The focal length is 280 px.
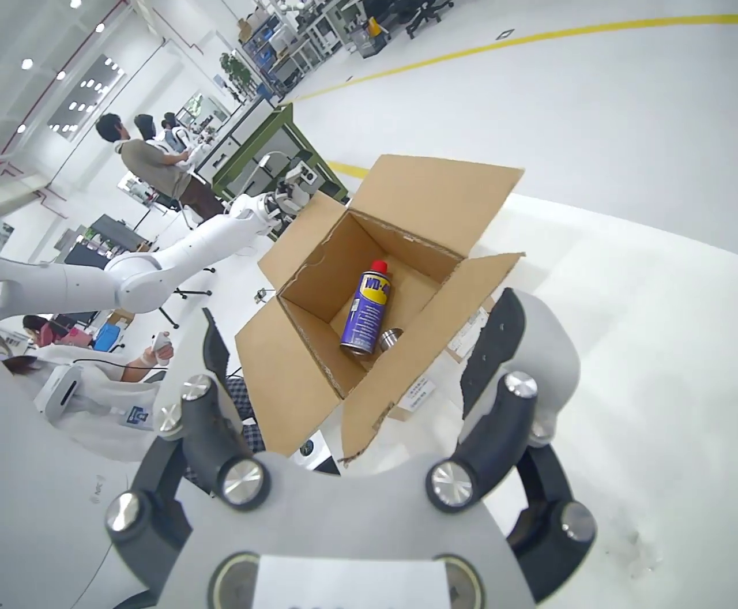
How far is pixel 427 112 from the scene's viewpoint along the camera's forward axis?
2194 millimetres

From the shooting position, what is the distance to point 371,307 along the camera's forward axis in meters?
0.532

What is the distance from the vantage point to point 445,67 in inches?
95.42

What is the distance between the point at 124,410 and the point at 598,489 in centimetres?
113.8

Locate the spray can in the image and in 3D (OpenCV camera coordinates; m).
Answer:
(366, 313), at (0.018, 0.040, 0.528)

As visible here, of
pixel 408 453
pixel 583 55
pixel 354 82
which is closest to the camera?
pixel 408 453

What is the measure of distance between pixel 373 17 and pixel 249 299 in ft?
15.152

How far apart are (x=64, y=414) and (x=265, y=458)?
1.073 meters

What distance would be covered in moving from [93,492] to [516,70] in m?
2.729

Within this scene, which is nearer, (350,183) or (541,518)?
(541,518)

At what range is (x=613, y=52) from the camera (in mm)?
1318

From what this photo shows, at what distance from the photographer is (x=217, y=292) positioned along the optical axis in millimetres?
2633

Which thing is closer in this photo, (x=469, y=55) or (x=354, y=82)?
(x=469, y=55)

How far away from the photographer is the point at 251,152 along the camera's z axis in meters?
1.743

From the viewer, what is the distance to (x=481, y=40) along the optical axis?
2.291 metres

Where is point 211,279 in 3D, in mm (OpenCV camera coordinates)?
(-1534, -136, 2898)

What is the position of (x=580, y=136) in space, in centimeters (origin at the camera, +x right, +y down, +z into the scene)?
(108.0, -74.4, 121.1)

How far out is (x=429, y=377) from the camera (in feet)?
1.346
